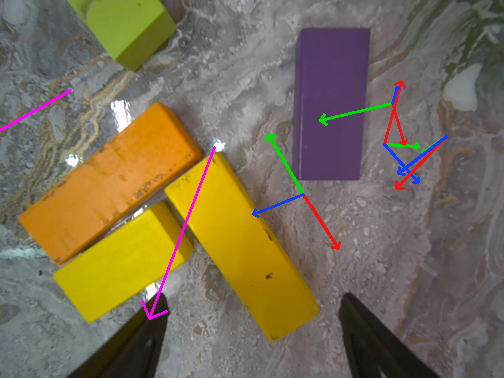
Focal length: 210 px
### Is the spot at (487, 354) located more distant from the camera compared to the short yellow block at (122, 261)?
Yes

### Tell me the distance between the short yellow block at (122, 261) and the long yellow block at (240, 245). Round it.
0.06 meters

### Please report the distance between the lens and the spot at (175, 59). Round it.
0.10 meters

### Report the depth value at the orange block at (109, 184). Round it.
0.10 meters

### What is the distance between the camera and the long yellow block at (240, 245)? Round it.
0.10 meters

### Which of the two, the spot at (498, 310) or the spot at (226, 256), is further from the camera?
The spot at (498, 310)

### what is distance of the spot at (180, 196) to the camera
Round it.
0.10 meters

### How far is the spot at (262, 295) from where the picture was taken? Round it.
0.11 meters

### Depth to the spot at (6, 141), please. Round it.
0.11 meters

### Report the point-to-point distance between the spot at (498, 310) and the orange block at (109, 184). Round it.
0.22 meters

